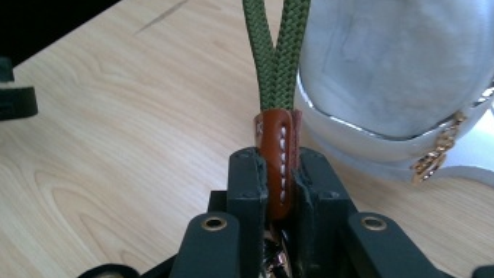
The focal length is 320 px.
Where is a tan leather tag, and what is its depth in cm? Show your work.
Location: (276, 121)
Endpoints: (277, 109), (277, 220)
Apparent size = 220 - 109 = 111 px
Real size ≈ 3.1 cm
Depth = focal length · real size / apparent size = 320 · 3.1 / 111 = 8.9 cm
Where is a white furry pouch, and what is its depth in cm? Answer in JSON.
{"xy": [409, 42], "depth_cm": 15.7}
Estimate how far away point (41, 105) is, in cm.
31.7
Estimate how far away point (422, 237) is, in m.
0.226
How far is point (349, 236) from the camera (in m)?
0.071
